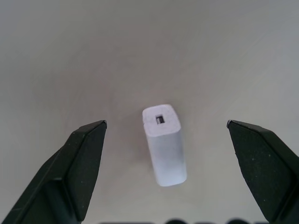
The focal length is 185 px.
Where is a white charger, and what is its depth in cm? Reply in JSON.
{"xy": [164, 143], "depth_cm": 10.0}
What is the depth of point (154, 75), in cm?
11.7
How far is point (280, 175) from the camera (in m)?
0.063
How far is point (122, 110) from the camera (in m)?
0.120
